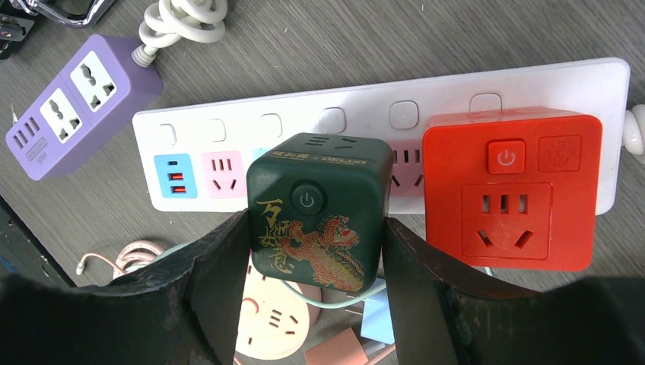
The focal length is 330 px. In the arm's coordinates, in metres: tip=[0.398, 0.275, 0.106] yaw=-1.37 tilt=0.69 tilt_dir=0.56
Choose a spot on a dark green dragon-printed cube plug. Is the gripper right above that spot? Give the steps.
Dark green dragon-printed cube plug: pixel (319, 179)
Spot straight below the gripper: (317, 220)
Offset right in the picture ≈ 0.006 m
Offset up in the picture ≈ 0.023 m
Picture right, in the arm's axes = (cos(yaw), sin(yaw)) = (cos(-1.37), sin(-1.37)) = (0.199, -0.980)
Picture up, in the arm's axes = (-sin(yaw), cos(yaw)) = (0.980, 0.199)
Move = offset right · picture right + offset up · picture up = 0.006 · (0.199, -0.980) + 0.023 · (0.980, 0.199) = (0.024, -0.001) m
Target = tip + move = (0.398, 0.275) + (0.024, -0.001) = (0.422, 0.274) m
Distance to move = √(0.024² + (-0.001)²) = 0.024 m
Lined up (within 0.02 m)? 0.024 ≥ 0.02, so no
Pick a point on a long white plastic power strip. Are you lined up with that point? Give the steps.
Long white plastic power strip: pixel (218, 134)
Spot straight below the gripper: (317, 220)
Offset right in the picture ≈ -0.091 m
Offset up in the picture ≈ 0.031 m
Picture right, in the arm's axes = (cos(yaw), sin(yaw)) = (cos(-1.37), sin(-1.37)) = (0.199, -0.980)
Picture up, in the arm's axes = (-sin(yaw), cos(yaw)) = (0.980, 0.199)
Move = offset right · picture right + offset up · picture up = -0.091 · (0.199, -0.980) + 0.031 · (0.980, 0.199) = (0.012, 0.095) m
Target = tip + move = (0.398, 0.275) + (0.012, 0.095) = (0.410, 0.370) m
Distance to move = √(0.012² + 0.095²) = 0.096 m
Lined up (within 0.02 m)? 0.096 ≥ 0.02, so no
